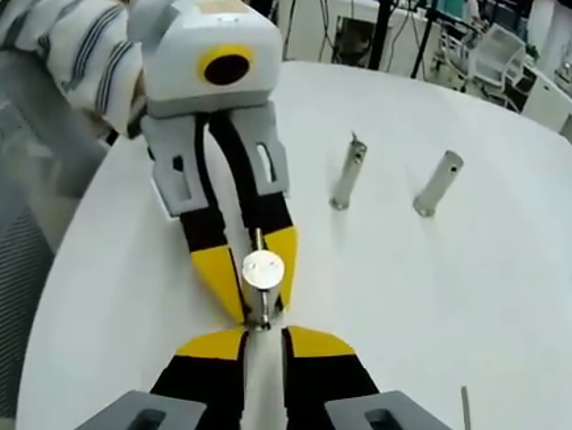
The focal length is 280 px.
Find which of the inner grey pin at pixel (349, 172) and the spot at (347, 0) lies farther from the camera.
The spot at (347, 0).

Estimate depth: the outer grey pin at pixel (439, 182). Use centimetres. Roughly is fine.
22cm.

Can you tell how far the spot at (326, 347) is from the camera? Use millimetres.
94mm.

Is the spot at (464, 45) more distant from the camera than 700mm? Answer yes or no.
Yes.

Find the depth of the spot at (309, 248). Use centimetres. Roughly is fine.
21cm.

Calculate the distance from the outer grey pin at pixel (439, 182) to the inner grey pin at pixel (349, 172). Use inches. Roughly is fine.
3in.

